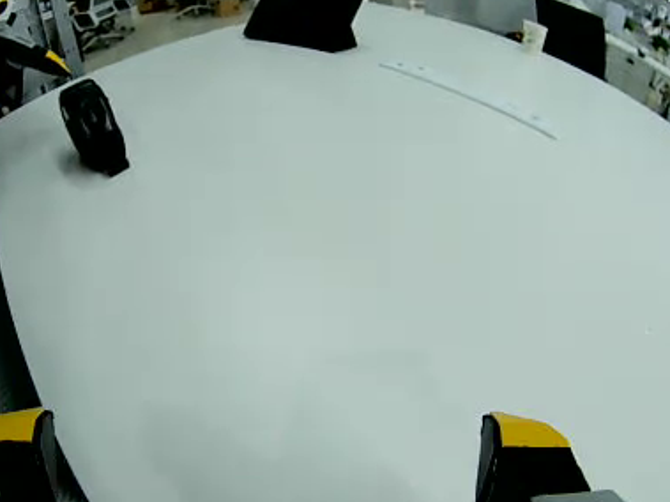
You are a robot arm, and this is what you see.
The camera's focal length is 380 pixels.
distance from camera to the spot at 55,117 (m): 0.418
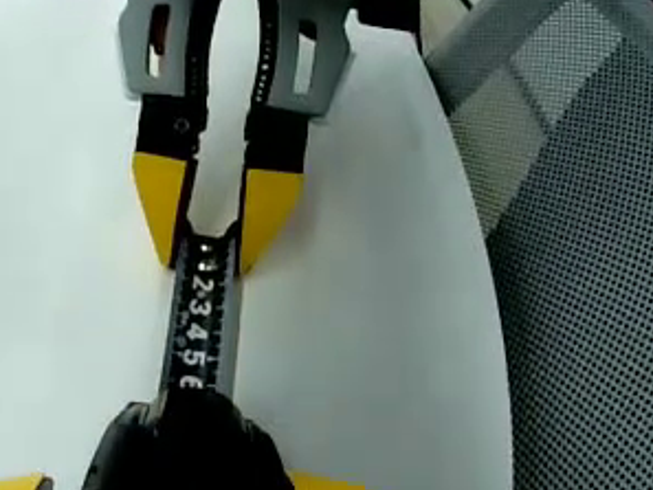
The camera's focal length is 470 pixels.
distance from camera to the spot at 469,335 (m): 0.218
